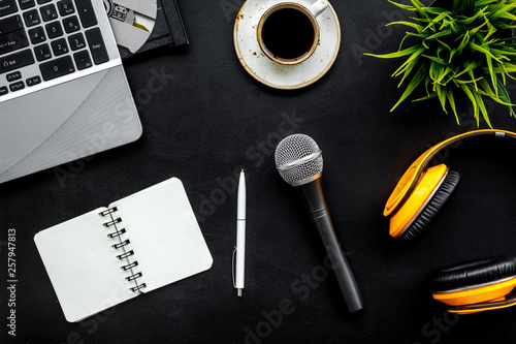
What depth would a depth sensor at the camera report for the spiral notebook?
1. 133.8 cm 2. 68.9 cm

2.

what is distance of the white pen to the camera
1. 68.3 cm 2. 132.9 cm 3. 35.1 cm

1.

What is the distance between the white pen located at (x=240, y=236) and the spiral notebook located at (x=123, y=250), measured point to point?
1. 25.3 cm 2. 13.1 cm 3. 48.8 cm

2.

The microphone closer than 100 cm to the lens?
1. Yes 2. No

1.

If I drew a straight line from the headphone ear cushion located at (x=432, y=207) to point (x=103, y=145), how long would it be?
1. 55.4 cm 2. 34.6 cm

2.

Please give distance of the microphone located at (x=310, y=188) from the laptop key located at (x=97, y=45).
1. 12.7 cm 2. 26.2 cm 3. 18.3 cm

2.

